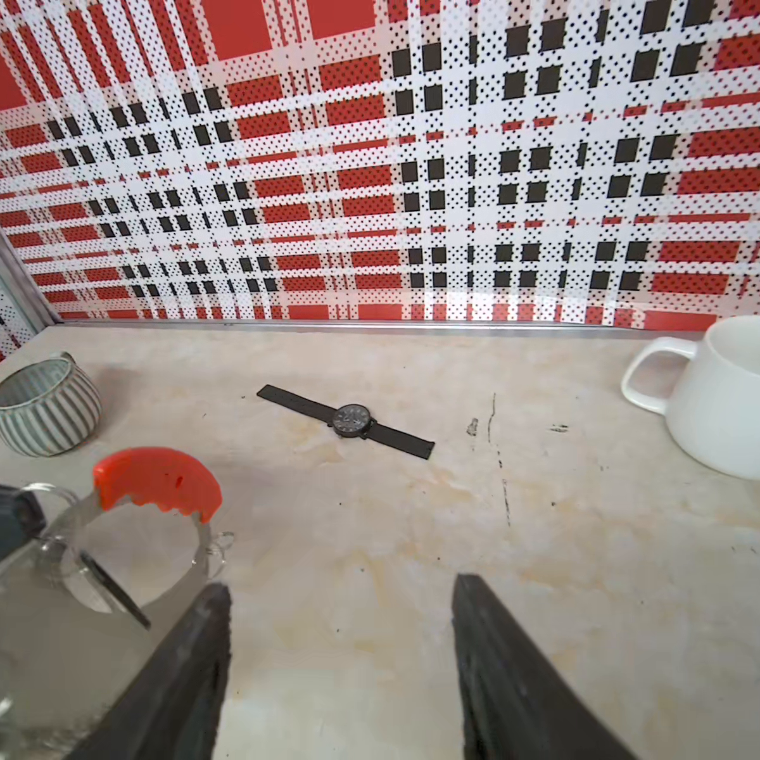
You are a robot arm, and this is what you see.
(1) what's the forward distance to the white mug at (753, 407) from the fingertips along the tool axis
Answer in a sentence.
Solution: Moving straight along its axis, the tool tip reaches the level of the white mug at (753, 407) after 18.4cm.
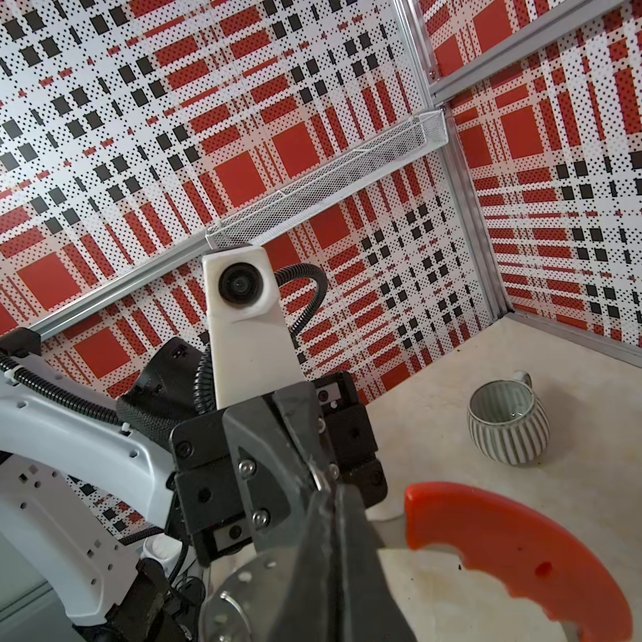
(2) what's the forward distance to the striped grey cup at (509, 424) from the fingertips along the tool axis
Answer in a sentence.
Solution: Moving straight along its axis, the tool tip reaches the level of the striped grey cup at (509, 424) after 27.9cm.
